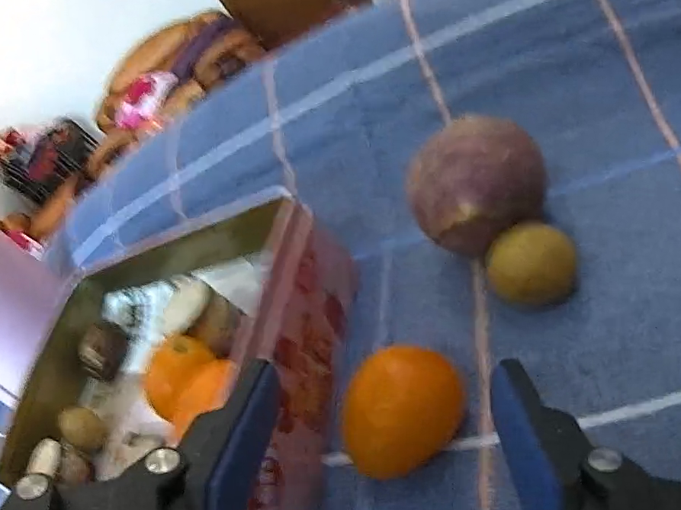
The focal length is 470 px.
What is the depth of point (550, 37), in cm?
18.0
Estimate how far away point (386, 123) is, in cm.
21.6
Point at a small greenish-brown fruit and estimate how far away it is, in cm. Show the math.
Location: (531, 274)
Endpoints: (531, 221), (531, 306)
Apparent size = 306 - 221 = 85 px
True size ≈ 2.6 cm
Distance = focal length × true size / apparent size = 470 × 2.6 / 85 = 14.4 cm
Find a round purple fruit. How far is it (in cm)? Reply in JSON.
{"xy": [476, 184], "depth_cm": 14.0}
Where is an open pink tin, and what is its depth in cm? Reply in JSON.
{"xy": [312, 341], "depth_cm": 16.3}
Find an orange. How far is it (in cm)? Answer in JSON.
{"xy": [403, 409], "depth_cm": 11.9}
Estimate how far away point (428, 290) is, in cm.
17.6
